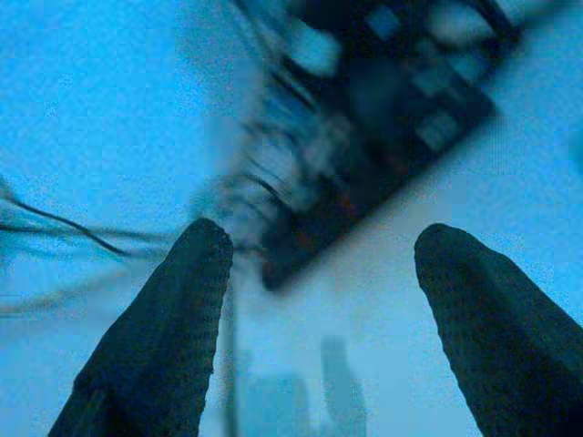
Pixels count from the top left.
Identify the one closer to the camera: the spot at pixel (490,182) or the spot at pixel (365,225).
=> spot at pixel (490,182)
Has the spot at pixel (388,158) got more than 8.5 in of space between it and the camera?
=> Yes
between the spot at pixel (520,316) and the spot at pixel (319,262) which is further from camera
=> spot at pixel (319,262)
